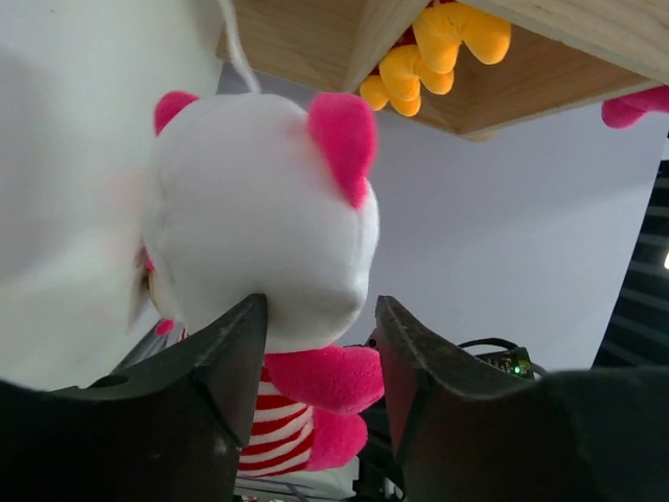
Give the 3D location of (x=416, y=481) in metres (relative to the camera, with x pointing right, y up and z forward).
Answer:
(0.015, -0.042, 0.076)

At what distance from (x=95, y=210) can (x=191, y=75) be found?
0.878 feet

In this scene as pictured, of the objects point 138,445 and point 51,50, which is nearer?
point 138,445

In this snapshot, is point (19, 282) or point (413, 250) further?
point (413, 250)

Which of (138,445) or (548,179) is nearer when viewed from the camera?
(138,445)

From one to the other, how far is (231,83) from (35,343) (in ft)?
1.977

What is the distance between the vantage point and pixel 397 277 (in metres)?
0.858

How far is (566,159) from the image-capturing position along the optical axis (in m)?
0.843

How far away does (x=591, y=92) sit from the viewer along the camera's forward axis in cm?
40.9

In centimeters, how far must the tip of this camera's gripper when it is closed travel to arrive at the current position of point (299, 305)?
1.0

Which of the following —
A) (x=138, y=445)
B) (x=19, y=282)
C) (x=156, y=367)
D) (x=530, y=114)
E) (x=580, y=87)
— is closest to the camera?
(x=138, y=445)

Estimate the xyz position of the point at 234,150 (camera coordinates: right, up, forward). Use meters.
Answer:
(-0.038, 0.040, 0.151)

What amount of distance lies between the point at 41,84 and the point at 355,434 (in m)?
0.258

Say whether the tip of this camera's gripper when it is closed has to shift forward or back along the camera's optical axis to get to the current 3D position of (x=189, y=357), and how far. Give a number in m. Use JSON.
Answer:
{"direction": "back", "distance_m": 0.061}

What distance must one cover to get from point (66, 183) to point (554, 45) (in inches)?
21.19

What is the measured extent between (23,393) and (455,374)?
6.4 centimetres

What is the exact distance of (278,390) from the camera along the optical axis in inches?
7.12

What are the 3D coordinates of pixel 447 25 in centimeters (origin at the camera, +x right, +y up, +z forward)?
(9.6, 20.0, 35.1)

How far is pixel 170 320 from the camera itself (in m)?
0.540

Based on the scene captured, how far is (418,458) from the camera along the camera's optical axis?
7.3 cm

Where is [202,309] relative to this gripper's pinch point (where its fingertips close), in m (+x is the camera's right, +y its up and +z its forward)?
(-0.047, -0.004, 0.010)

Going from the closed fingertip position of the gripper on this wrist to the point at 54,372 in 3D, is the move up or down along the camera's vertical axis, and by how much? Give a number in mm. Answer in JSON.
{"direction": "down", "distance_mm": 79}

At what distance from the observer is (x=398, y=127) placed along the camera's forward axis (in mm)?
803

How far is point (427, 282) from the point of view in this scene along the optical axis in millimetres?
867

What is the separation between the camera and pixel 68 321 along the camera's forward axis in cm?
33.2

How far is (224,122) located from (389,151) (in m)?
0.687

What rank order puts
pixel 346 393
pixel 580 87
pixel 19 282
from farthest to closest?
pixel 580 87 → pixel 19 282 → pixel 346 393
